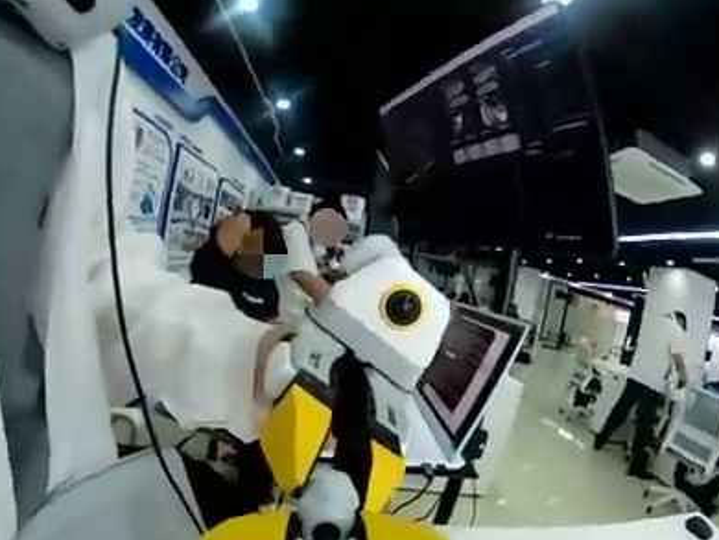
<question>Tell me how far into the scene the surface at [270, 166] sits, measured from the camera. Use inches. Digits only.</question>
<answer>178.9</answer>
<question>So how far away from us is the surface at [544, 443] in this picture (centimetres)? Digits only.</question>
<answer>303.5</answer>
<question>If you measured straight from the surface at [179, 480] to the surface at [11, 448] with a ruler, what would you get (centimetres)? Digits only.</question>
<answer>19.2</answer>
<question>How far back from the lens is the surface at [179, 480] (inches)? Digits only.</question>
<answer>11.9</answer>
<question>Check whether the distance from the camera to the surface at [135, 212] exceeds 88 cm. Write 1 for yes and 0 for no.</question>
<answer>1</answer>
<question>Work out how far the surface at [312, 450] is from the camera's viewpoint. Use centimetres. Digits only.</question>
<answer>15.3</answer>
